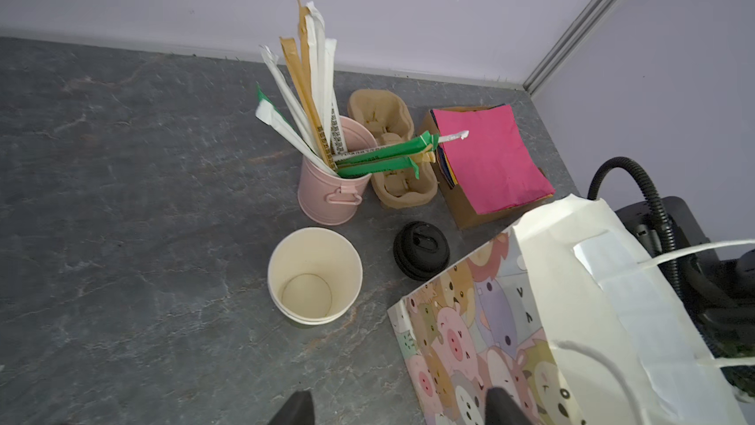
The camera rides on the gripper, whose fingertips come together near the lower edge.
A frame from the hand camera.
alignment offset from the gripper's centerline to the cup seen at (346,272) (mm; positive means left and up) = [51, -92]
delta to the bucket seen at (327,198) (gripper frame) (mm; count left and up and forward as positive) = [82, -38, 296]
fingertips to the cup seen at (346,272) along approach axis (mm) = 219
